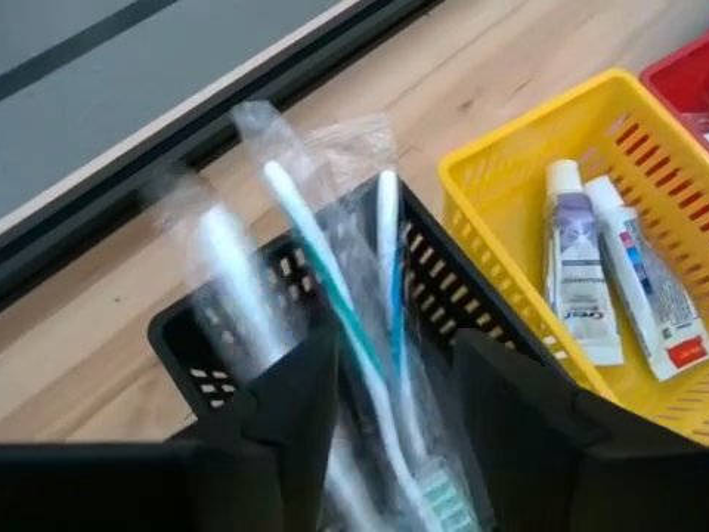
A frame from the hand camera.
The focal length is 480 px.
Hooking the tube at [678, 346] and towing it leftward across the picture would take it which way, away from the centre or toward the centre?
Answer:
Toward the centre.
Suppose the photo fades out column by column, beginning on the left. Is the tube gone before the middle of the picture?
Answer:
No.
